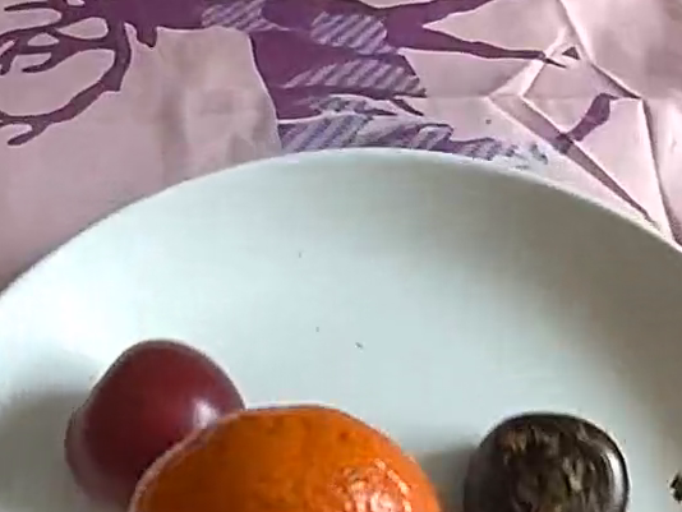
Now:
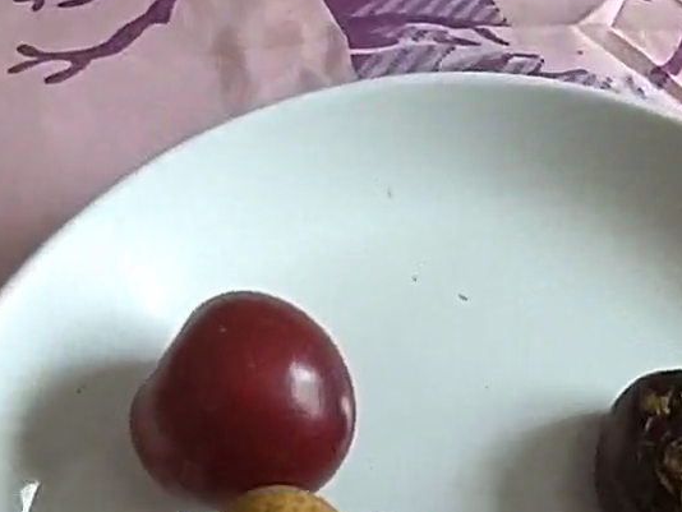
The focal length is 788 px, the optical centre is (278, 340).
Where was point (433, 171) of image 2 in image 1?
[335, 236]
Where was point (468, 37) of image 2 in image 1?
[385, 108]
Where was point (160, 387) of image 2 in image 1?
[87, 419]
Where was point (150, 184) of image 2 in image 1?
[89, 246]
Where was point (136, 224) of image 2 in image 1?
[76, 279]
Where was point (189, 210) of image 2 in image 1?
[122, 268]
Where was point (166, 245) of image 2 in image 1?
[102, 298]
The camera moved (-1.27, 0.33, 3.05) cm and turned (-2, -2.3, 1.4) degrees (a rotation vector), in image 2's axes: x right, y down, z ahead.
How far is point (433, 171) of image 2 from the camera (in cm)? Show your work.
Match in image 1: (335, 236)
Lens distortion: small
Corrected for the turn = (335, 236) rotated by (2, 2.3, -1.4) degrees = (364, 206)
Parallax in x = 364 - 433 = -69 px
Pixels from centre = 364 - 278 = 86 px
Depth = (focal length × move right - pixels from centre × move ahead) / parallax = (788 × (-1.27) - 86 × 3.05) / (-69) = (-1000.76 - 262.3) / (-69) = -1263.06 / (-69) = 18.3 cm
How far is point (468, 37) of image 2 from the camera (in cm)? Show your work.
Match in image 1: (385, 108)
Lens distortion: too large to triangulate
Depth ≈ 22.0 cm
